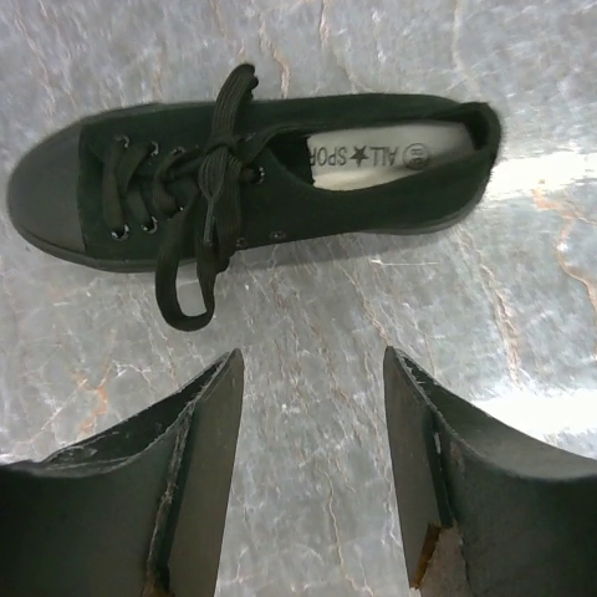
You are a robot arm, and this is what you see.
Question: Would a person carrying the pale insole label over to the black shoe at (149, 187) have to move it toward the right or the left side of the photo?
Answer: left

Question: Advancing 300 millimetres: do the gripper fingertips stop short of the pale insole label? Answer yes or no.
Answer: no

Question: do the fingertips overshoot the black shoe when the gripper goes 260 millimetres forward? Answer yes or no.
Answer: yes

